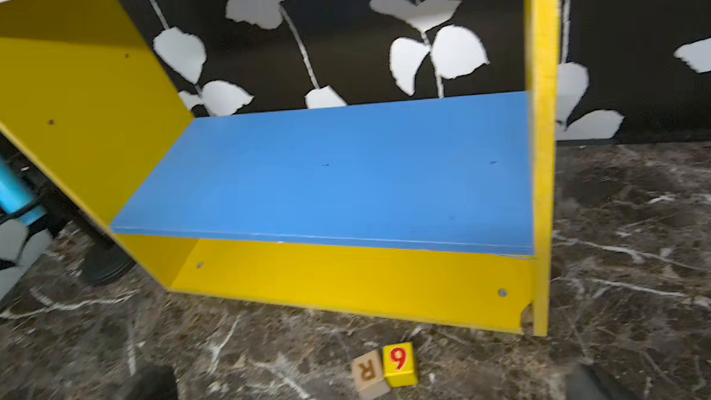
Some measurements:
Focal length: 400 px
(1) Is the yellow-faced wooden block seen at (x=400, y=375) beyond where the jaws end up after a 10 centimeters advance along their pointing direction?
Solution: Yes.
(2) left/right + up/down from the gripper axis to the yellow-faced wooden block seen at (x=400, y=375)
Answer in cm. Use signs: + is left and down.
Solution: [-3.2, 27.3]
